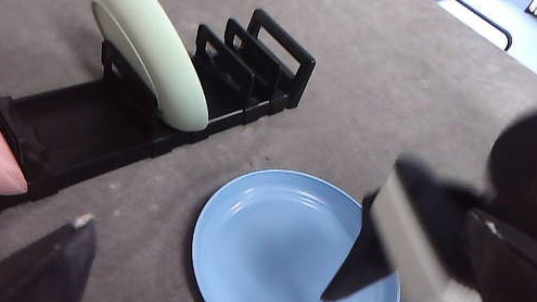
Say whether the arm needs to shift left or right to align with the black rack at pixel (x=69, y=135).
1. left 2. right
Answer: 1
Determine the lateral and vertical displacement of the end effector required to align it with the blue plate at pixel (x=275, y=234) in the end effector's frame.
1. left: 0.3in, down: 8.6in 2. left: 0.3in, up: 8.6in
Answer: 1
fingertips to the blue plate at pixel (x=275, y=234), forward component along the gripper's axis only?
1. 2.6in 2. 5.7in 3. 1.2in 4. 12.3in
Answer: 4
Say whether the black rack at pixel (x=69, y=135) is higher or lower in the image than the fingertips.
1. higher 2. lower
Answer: 1
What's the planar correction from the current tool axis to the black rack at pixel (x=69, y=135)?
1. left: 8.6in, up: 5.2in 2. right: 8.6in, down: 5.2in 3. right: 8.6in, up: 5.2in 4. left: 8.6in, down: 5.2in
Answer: 4
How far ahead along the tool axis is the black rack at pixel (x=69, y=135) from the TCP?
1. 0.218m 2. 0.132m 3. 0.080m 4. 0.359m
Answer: 4
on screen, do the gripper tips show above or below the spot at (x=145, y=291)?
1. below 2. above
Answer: 2
